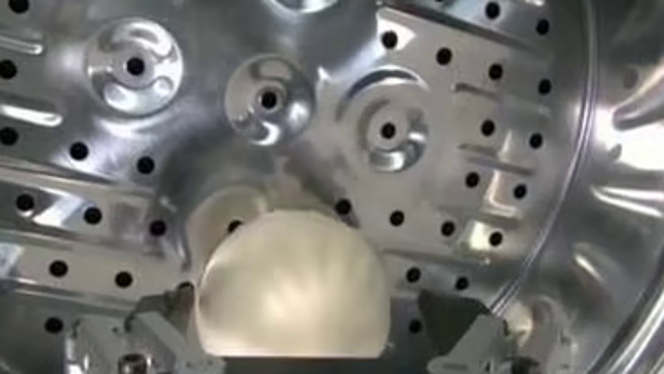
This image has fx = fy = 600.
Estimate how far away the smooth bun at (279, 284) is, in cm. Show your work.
True size ≈ 7.7 cm
Opposite edges: (198, 284), (390, 284)
Size in pixels = 390 − 198 = 192 px
Distance = focal length × true size ÷ size in pixels = 600 × 7.7 ÷ 192 = 24.1 cm
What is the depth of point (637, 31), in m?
0.224
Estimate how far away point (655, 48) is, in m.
0.217
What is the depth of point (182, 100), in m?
0.222
